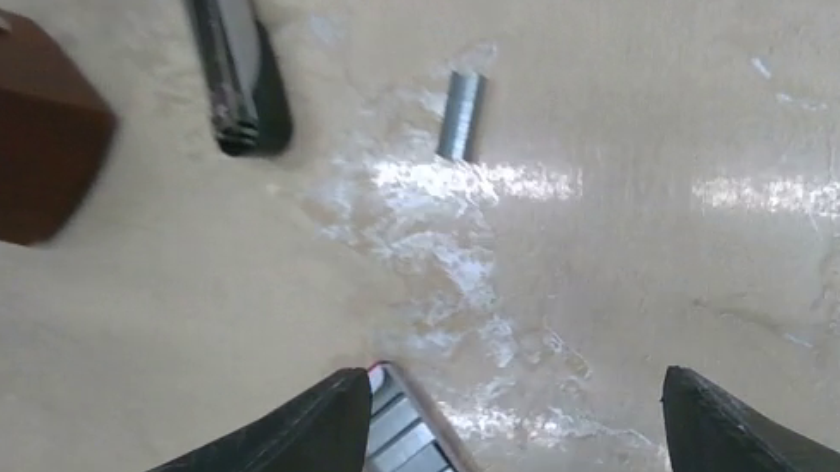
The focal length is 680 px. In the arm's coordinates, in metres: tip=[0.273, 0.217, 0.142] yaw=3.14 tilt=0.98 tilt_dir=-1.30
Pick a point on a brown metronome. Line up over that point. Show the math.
Brown metronome: at (35, 124)
Where the gripper would land: (635, 361)
Gap right in the picture ≈ -0.274 m
Gap up in the picture ≈ 0.111 m
Picture right, in the arm's axes = (cos(yaw), sin(yaw)) = (cos(3.14), sin(3.14)) = (-1.000, 0.002)
Picture up, in the arm's axes = (-sin(yaw), cos(yaw)) = (-0.002, -1.000)
Move = gap right × picture right + gap up × picture up = -0.274 × (-1.000, 0.002) + 0.111 × (-0.002, -1.000) = (0.274, -0.112) m
New position = tip + move = (0.273, 0.217) + (0.274, -0.112) = (0.547, 0.105) m
Length of the move = √(0.274² + (-0.112)²) = 0.296 m
Lined up before moving (within 0.02 m)? 0.296 ≥ 0.02, so no
